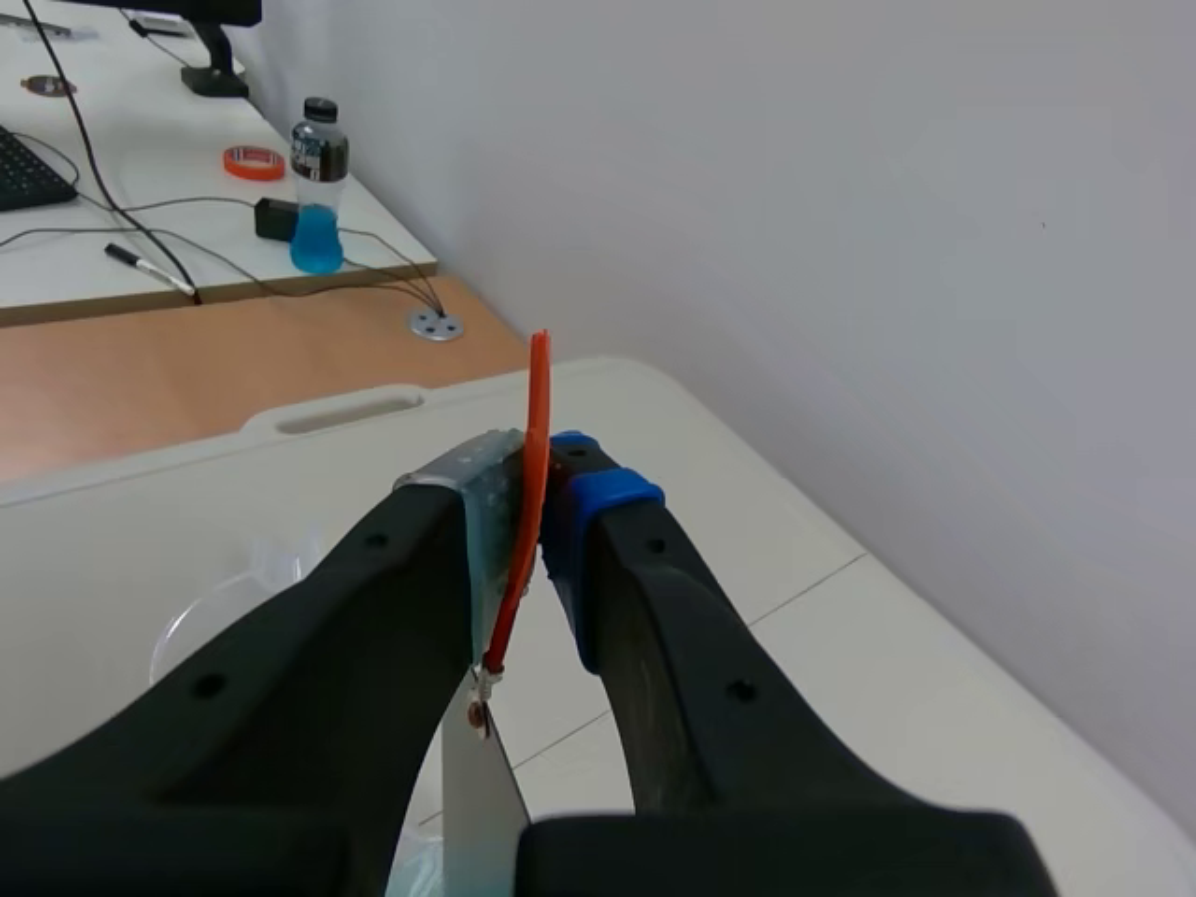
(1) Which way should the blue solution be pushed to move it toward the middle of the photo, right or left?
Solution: right
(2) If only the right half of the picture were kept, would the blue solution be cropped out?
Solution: yes
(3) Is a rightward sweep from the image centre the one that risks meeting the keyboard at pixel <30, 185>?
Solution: no
